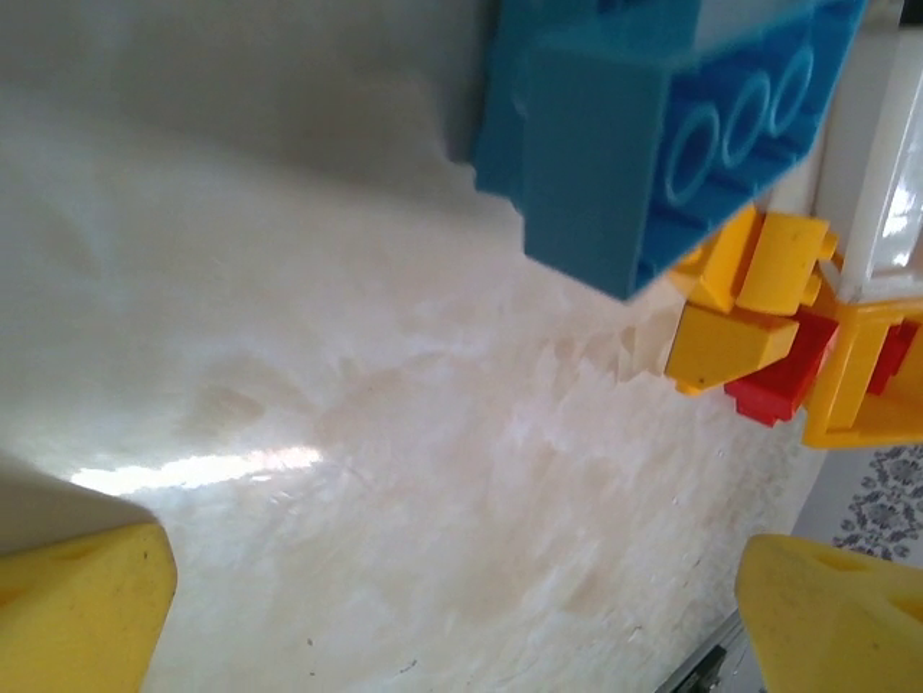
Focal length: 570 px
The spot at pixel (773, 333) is 3 cm above the table.
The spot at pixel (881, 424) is 6 cm above the table.
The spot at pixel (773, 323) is 3 cm above the table.
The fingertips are 3 cm off the table.
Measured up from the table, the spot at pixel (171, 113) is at 0 cm.
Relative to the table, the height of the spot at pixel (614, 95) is 4 cm.
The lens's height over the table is 8 cm.
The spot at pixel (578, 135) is 4 cm above the table.
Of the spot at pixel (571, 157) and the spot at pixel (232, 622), the spot at pixel (232, 622) is lower.
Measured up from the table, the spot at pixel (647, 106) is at 5 cm.
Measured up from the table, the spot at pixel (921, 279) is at 5 cm.
